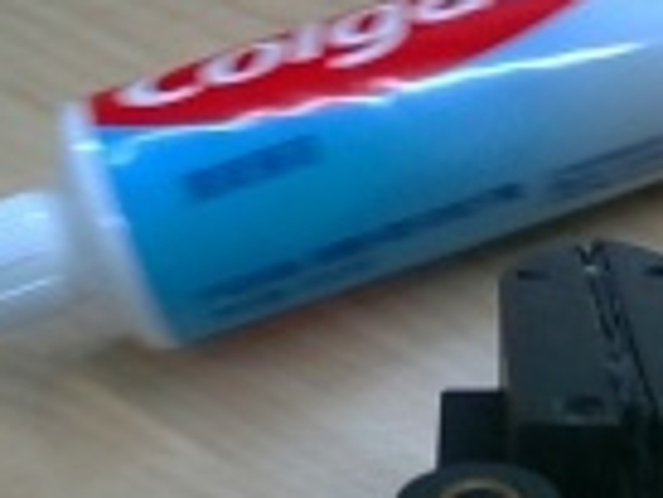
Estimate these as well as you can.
1. In terms of depth, which comes first from the camera: the point at <128, 74> or the point at <123, 442>? Use a full sentence.
The point at <128, 74> and the point at <123, 442> differ in depth, and the closer of them is the point at <123, 442>.
2. Please compute the straight-line distance between the point at <529, 16> and the point at <2, 461>. Report lengths in inches. Use a full sentence.
The distance separating the point at <529, 16> and the point at <2, 461> is roughly 3.9 in.
3. Quick check: how far is the point at <249, 142> from the point at <467, 476>, in inches? Use a full sentence.
In the real scene, the point at <249, 142> and the point at <467, 476> are separated by 3.0 in, point to point.
4. Checking: how far is the point at <36, 41> from the point at <123, 442>, in inches? Use a full sentence.
Measured point to point, the point at <36, 41> and the point at <123, 442> are 3.5 in apart.
5. For this image, determine the depth of the point at <529, 16>. Report lengths in inches. Use a full sentence.
The point at <529, 16> is at a depth of 5.7 in.
6. Estimate how far from the lens the point at <467, 476> is. Report lengths in inches. Use a full sentence.
The distance from the camera to the point at <467, 476> is 2.9 in.
7. distance camera the point at <2, 461>
Report lengths in inches. Use a full sentence.
The picture puts the point at <2, 461> at a depth of 6.4 in.
8. How far is the point at <36, 41> from me, looking through this camera, in inches? Use a full sentence.
The point at <36, 41> appears at a camera distance of 8.4 in.
